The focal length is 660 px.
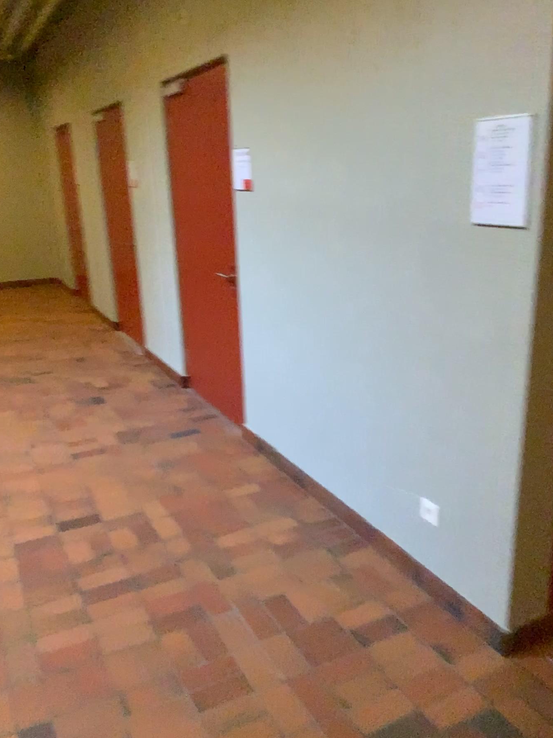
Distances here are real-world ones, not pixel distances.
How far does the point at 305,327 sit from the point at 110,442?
159cm

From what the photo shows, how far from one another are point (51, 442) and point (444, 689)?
2.84 metres

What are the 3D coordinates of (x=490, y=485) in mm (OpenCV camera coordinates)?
(713, 386, 2187)

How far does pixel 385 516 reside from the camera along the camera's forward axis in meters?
2.83

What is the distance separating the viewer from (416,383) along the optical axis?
2426 mm

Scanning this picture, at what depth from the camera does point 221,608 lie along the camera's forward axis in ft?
8.16

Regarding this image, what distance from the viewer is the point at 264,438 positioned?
3.90 metres

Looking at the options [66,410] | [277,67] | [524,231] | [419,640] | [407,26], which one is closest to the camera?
[524,231]

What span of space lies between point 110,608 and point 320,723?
0.95 metres

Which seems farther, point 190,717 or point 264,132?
point 264,132

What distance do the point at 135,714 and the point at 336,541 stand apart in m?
1.17

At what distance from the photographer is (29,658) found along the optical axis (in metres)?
2.27

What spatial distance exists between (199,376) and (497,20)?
302 cm

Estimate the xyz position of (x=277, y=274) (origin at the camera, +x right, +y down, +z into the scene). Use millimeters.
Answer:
(4, -483, 3370)

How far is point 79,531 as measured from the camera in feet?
10.00

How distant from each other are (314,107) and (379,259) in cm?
79

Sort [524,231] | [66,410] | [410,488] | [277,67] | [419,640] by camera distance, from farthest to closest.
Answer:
[66,410] > [277,67] > [410,488] > [419,640] > [524,231]

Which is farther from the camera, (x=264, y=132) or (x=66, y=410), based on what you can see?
(x=66, y=410)

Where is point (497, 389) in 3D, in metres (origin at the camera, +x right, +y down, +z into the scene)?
(0.70, 0.06, 2.08)

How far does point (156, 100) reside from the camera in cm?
453

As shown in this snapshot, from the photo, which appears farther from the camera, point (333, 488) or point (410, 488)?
point (333, 488)

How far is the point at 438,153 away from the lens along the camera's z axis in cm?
214

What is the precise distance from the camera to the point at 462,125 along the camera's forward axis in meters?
2.02
